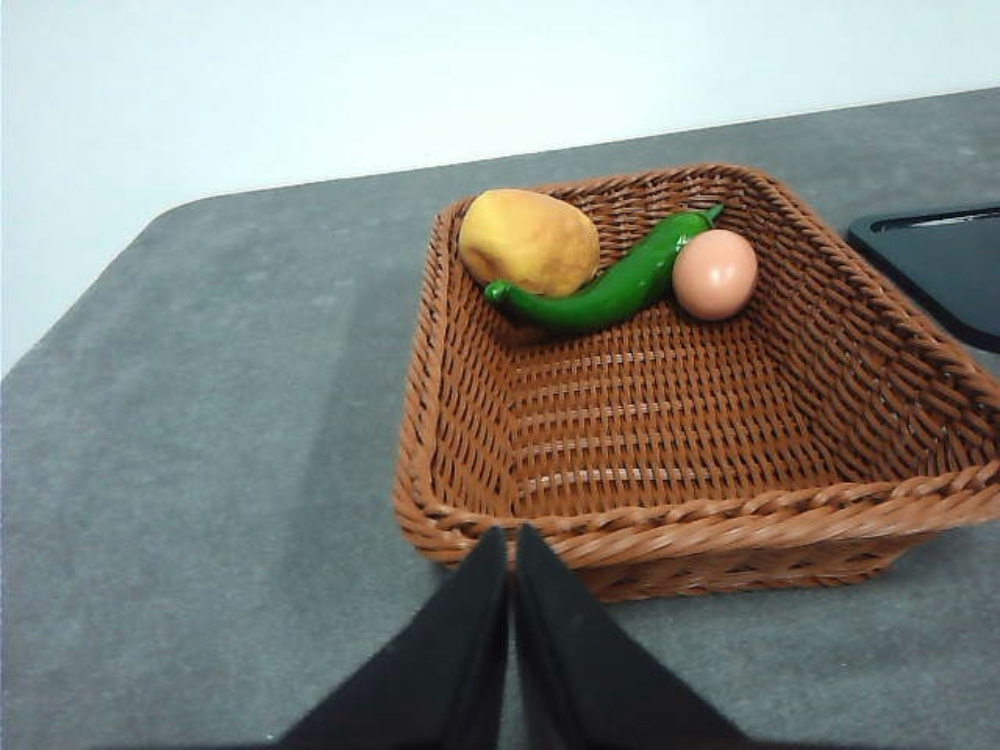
Where in 3D space is the pepper, relative to the camera? Use the camera axes x right, y down, z forward and give the answer in cm.
(5.6, -4.8, 37.7)
With axes x right, y down, z forward, give the vector in cm that goes from the camera to the egg.
(10.2, -5.1, 35.6)
